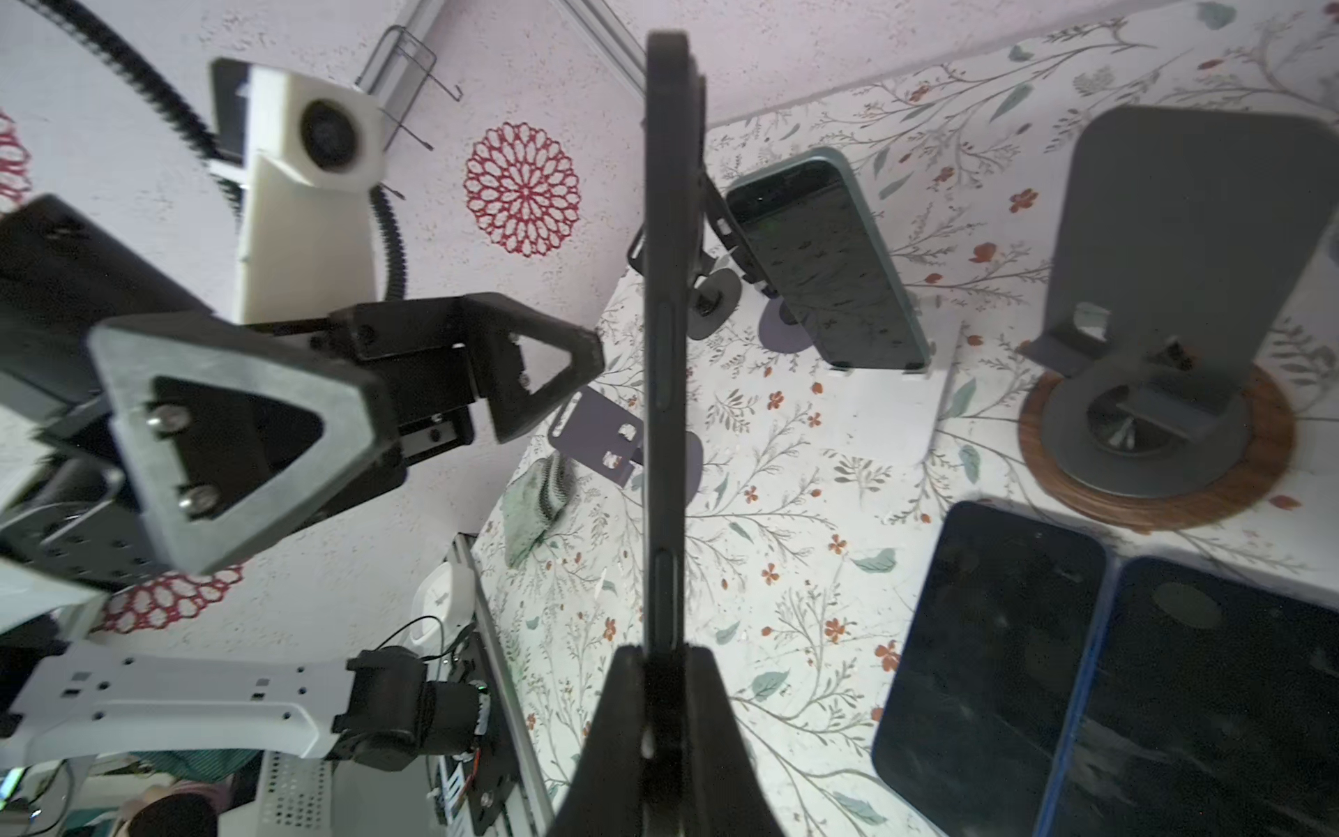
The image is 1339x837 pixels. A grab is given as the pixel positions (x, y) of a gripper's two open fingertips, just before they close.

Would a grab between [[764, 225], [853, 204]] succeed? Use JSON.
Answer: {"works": false, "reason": "too_narrow"}

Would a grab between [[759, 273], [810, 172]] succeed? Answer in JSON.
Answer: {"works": true}

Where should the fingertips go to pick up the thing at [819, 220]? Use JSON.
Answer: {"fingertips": [[734, 238], [882, 188]]}

